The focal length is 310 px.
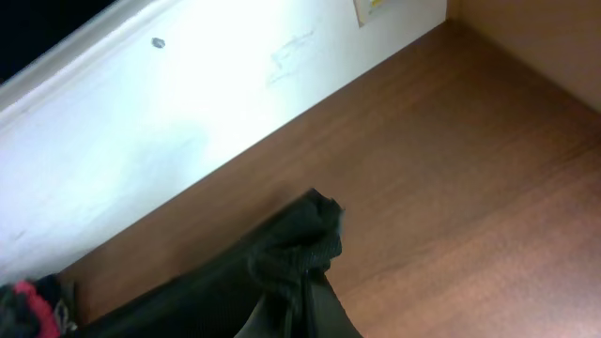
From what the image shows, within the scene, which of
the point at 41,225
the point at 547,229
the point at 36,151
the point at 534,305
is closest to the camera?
the point at 534,305

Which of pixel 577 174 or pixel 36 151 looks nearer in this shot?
pixel 577 174

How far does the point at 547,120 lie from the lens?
55.1cm

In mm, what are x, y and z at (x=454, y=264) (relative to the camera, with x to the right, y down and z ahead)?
(260, 160, 504)

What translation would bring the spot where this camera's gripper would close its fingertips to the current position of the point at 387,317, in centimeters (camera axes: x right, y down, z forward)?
(14.9, 21.4, 40.8)

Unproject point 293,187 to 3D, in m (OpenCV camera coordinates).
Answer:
(-0.010, 0.042, 0.674)

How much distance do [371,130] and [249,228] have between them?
0.34 meters

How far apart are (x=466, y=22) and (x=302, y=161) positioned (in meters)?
0.50

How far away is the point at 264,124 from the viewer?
73.3cm

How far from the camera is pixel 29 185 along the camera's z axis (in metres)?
0.58

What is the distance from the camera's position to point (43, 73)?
467 millimetres

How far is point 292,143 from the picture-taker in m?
0.73

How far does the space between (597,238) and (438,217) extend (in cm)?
21.9

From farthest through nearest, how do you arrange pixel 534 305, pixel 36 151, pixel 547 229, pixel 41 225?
pixel 41 225 > pixel 36 151 > pixel 547 229 > pixel 534 305

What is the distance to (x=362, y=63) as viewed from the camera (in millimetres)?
720

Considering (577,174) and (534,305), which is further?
(577,174)

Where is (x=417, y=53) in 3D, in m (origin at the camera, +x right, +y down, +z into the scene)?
(0.284, -0.273, 0.720)

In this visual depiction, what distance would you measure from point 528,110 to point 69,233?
1026 mm

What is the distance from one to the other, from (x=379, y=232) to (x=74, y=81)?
576 millimetres

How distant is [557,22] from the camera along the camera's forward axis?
512mm

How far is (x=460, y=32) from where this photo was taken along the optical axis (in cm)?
70.3

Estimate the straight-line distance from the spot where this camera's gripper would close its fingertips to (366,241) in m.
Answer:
0.50

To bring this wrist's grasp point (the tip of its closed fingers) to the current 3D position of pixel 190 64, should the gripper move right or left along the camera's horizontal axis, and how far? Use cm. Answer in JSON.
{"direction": "left", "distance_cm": 19.1}

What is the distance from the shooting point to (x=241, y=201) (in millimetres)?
705

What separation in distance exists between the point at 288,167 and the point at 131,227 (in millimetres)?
447

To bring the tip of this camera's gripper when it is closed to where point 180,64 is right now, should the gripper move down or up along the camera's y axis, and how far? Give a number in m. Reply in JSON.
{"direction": "up", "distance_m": 0.217}
